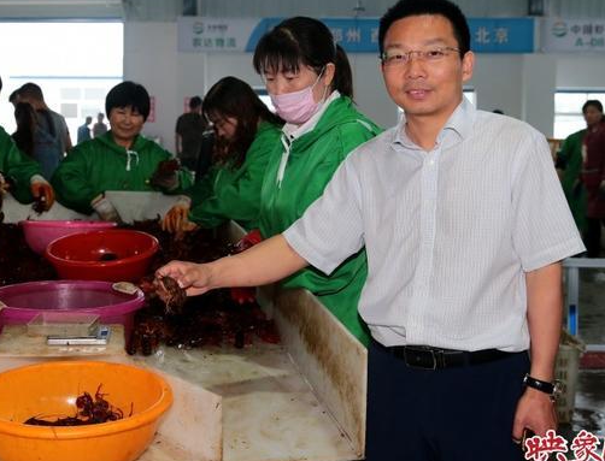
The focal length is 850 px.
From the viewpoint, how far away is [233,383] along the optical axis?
6.87 ft

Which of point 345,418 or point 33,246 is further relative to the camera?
point 33,246

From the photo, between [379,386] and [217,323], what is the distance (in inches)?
25.4

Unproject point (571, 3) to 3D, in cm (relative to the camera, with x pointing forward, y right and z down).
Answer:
(1646, 519, -439)

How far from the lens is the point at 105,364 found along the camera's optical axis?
5.62 feet

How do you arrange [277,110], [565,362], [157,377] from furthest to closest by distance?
[565,362] → [277,110] → [157,377]

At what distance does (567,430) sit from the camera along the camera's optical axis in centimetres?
410

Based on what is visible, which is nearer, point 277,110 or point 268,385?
point 268,385

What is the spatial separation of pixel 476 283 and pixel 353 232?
0.42 m

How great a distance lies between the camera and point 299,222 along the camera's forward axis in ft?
7.06

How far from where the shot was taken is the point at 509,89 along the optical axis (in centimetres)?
1707

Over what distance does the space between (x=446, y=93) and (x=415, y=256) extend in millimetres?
356

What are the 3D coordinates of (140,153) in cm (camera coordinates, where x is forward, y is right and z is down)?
(454, -87, -41)

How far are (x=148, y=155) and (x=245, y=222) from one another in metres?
1.15

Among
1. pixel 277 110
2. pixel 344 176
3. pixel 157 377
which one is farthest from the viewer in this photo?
pixel 277 110

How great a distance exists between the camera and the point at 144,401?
165cm

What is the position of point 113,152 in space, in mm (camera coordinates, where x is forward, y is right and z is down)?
(4484, -995, -413)

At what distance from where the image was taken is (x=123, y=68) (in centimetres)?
1697

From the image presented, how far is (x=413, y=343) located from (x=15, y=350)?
83cm

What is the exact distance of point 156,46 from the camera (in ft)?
54.9

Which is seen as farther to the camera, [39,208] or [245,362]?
[39,208]

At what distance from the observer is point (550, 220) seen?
1731 mm

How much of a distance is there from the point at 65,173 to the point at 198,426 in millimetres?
2911
